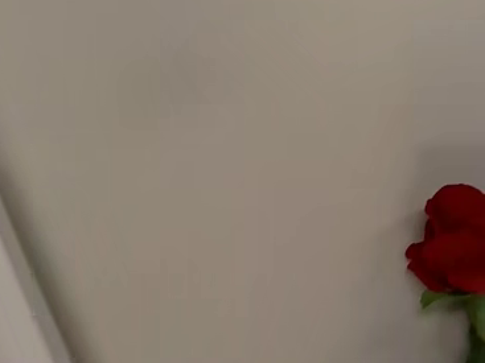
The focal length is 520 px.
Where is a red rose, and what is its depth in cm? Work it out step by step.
Position in the image: (471, 239)
Endpoints: (473, 186), (473, 292)
Size in the image = 292 − 186 = 106 px
Physical size ≈ 6.2 cm
Distance = focal length × physical size / size in the image = 520 × 6.2 / 106 = 30.4 cm
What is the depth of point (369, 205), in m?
0.34
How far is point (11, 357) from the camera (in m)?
0.29
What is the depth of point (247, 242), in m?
0.32
